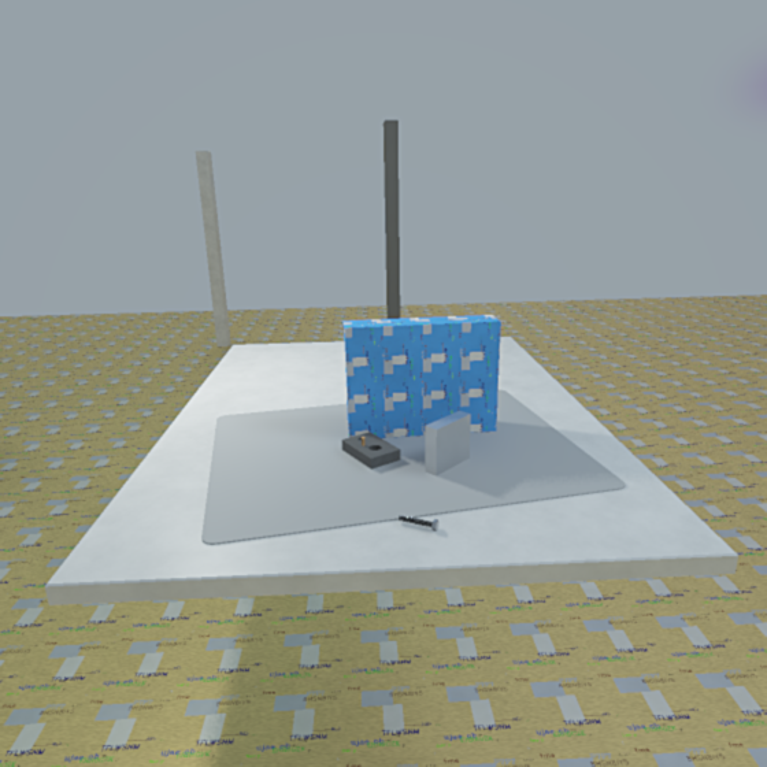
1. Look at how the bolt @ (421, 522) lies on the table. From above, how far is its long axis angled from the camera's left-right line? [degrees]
23°
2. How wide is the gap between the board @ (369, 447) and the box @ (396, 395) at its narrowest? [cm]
1.1 centimeters
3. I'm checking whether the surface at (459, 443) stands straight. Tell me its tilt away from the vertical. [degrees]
0°
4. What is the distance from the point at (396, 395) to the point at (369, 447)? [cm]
10.3 centimeters
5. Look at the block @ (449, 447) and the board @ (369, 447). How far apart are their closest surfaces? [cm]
5.2 centimeters
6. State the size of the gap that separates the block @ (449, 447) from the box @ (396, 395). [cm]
7.7 centimeters
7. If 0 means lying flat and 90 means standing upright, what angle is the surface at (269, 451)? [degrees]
0°
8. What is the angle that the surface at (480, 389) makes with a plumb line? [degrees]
0°
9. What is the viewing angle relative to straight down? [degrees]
72°
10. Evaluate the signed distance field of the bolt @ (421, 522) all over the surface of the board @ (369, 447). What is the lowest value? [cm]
14.2 centimeters
